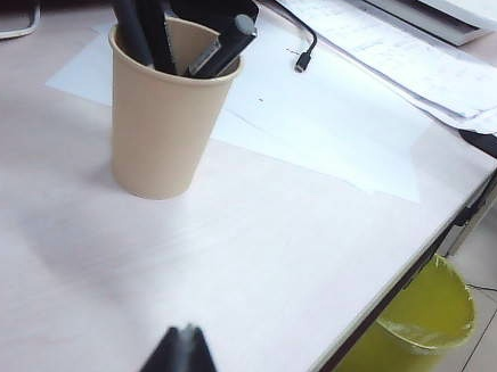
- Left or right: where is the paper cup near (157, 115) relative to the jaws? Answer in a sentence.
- With respect to the fingers, the paper cup near (157, 115) is located on the left.
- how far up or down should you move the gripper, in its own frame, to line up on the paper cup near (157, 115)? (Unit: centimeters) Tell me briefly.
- Move the gripper 4.4 centimeters down.
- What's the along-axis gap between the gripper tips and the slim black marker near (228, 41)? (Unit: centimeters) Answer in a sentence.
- Depth-wise, along the approach, the slim black marker near (228, 41) lies in front of the fingers by 18.2 centimeters.
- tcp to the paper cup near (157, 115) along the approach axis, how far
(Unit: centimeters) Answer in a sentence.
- The forward distance from the fingertips along the gripper's pointing direction to the paper cup near (157, 115) is 18.1 centimeters.
